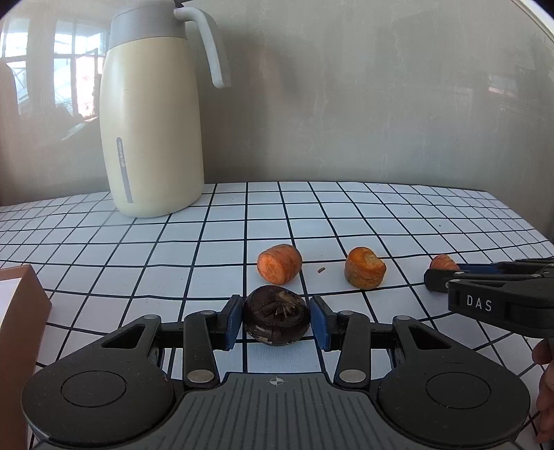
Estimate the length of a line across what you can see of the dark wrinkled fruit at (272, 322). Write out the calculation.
Physical span ≈ 3.3 cm
Edges: (266, 344), (284, 288)
Apparent span = sqrt((284 - 266)^2 + (344 - 288)^2) = 59 px
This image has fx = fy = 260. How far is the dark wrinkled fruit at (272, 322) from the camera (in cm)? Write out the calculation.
Distance = focal length * physical span / apparent span = 260 * 3.3 / 59 = 14.5 cm
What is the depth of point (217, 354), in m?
0.15
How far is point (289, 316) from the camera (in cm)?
13.4
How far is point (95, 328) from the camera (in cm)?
15.3
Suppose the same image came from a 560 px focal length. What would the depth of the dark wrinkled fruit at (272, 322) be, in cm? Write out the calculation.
Distance = focal length * physical span / apparent span = 560 * 3.3 / 59 = 31.3 cm
